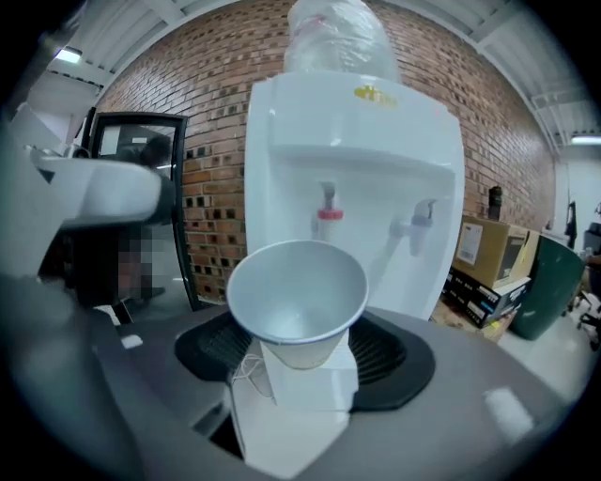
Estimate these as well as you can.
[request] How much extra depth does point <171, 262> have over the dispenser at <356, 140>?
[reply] 33.7 centimeters.
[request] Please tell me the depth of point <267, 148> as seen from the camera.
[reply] 13.1 centimeters.
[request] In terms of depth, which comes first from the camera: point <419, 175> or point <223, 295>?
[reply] Point <419, 175>.
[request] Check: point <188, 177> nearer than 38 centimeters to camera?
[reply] No.
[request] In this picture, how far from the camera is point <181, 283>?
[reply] 48.3 centimeters.
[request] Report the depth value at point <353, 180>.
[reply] 13.8 centimeters.
